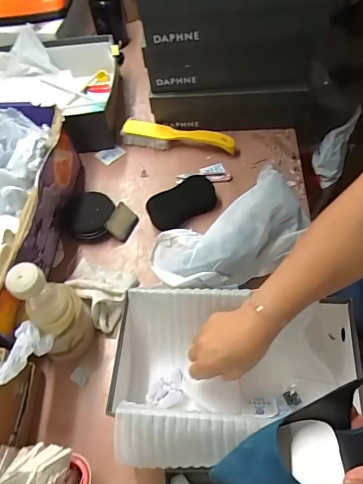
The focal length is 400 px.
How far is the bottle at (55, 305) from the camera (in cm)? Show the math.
Edge pixels: (20, 263), (82, 355)
Actual size parallel to the image plane ≈ 14.8 cm
Size in pixels = √((82 - 20)² + (355 - 263)²) = 111 px
Depth = focal length · actual size / size in pixels = 400 · 14.8 / 111 = 53.3 cm
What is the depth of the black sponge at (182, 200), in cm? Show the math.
Edge pixels: (150, 220), (214, 186)
Actual size parallel to the image plane ≈ 13.0 cm
Size in pixels = √((214 - 150)² + (220 - 186)²) = 72 px
Depth = focal length · actual size / size in pixels = 400 · 13.0 / 72 = 72.2 cm
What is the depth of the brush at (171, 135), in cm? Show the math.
Edge pixels: (121, 130), (236, 147)
Actual size parallel to the image plane ≈ 23.0 cm
Size in pixels = √((236 - 121)² + (147 - 130)²) = 116 px
Depth = focal length · actual size / size in pixels = 400 · 23.0 / 116 = 79.3 cm
